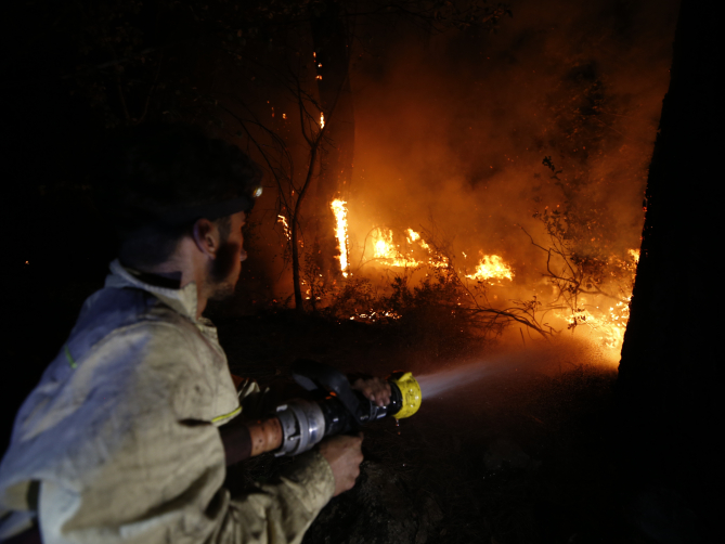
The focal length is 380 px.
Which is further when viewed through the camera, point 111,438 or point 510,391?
point 510,391

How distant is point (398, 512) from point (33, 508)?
2.46 meters

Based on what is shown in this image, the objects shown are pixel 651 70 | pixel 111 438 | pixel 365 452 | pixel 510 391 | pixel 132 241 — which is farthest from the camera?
pixel 651 70

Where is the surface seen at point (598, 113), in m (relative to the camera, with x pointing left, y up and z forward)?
(-6.10, 4.10, 9.85)

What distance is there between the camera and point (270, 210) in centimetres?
1227

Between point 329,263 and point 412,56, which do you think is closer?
point 329,263

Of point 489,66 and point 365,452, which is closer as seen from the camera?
point 365,452

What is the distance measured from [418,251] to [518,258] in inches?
106

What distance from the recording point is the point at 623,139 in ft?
30.2

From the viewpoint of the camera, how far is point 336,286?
9.18 metres

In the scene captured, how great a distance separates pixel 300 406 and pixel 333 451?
0.24m

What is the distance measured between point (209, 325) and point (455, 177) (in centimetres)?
1163

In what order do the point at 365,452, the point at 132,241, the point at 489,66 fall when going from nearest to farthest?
the point at 132,241 → the point at 365,452 → the point at 489,66

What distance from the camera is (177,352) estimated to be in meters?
1.22

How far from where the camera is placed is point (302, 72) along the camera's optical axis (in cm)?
1227

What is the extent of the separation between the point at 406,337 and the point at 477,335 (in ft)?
4.45

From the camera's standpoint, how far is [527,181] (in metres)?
10.6

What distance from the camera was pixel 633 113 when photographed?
29.8ft

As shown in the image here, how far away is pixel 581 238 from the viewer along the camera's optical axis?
8.47 meters

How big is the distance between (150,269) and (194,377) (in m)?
0.49

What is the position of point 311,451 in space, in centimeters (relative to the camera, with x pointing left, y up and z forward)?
(22, -78, 165)

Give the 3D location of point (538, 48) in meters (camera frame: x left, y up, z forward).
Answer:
(-5.13, 6.53, 11.14)

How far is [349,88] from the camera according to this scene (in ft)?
32.5
